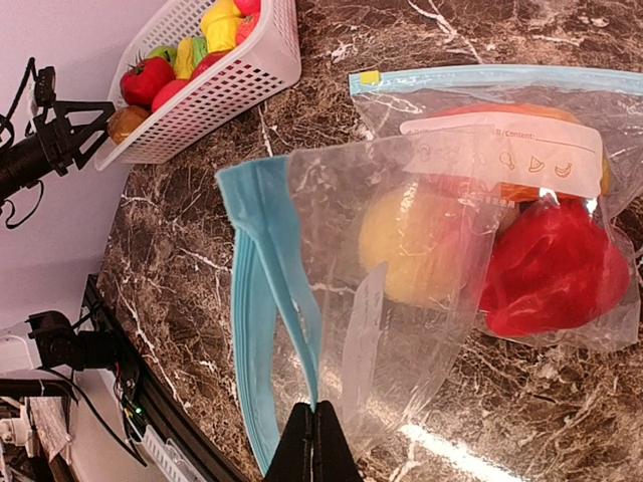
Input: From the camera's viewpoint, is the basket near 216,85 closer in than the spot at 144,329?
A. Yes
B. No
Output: A.
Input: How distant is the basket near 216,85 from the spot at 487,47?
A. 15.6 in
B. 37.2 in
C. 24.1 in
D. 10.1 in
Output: D.
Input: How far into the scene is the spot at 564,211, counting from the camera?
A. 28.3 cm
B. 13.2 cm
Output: B.
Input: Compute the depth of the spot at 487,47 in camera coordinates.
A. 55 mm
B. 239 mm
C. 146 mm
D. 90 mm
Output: B.
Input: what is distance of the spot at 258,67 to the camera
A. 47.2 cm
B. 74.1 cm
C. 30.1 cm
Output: C.
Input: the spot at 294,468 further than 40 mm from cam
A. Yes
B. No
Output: A.
